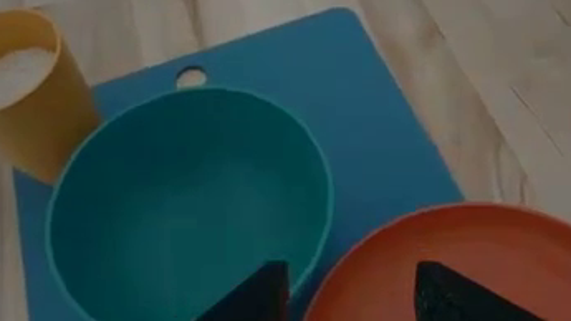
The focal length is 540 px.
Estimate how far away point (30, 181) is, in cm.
38.1
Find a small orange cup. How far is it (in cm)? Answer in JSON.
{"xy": [35, 128], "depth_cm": 30.3}
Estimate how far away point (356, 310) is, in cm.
29.5
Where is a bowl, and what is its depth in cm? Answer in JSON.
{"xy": [194, 199], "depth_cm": 34.1}
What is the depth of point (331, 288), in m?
0.290
